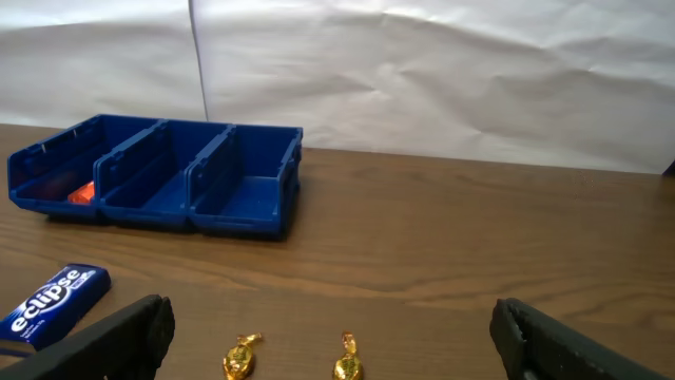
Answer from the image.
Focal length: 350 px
- Nearer to camera: pixel x=480, y=279, or pixel x=498, y=147?
= pixel x=480, y=279
- Nearer to camera: pixel x=535, y=92, or pixel x=392, y=333?
= pixel x=392, y=333
- Nearer to camera: pixel x=159, y=133, or pixel x=537, y=94?
= pixel x=159, y=133
